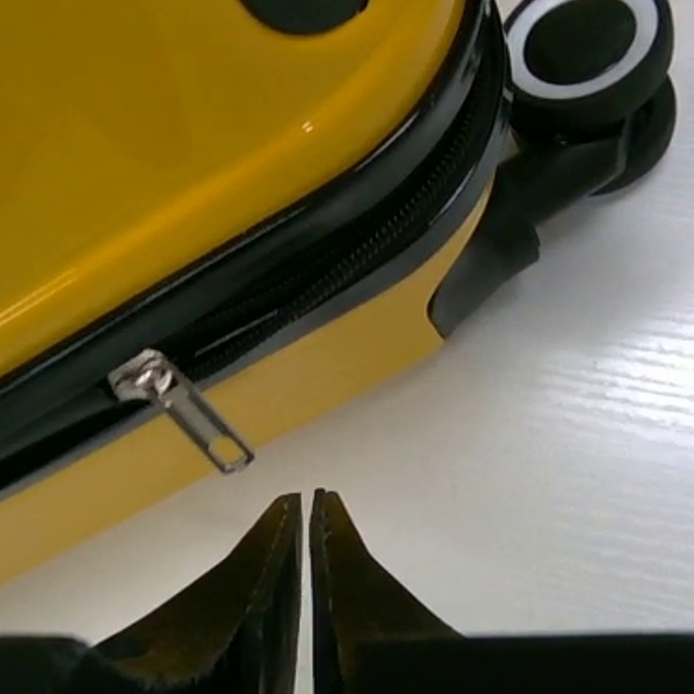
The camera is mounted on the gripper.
Q: Poking the black caster wheel at <592, 36> so it drifts away from the luggage at <82, 233>: left or right side, as the camera sees it?
A) left
B) right
A: A) left
Q: If you ran a tape measure from the lens to each object, which of the black caster wheel at <592, 36> or the luggage at <82, 233> would give the larger reading?
A) the luggage
B) the black caster wheel
A: B) the black caster wheel
Q: If the black caster wheel at <592, 36> were nudged slightly leftward in the image, would it get farther sideways from the luggage at <82, 233>?
A) yes
B) no
A: B) no
Q: Suppose we store range-from-camera for the luggage at <82, 233> and the black caster wheel at <592, 36>. Which gets the maximum of the two ranges, the luggage at <82, 233> or the black caster wheel at <592, 36>?
A) the black caster wheel
B) the luggage
A: A) the black caster wheel
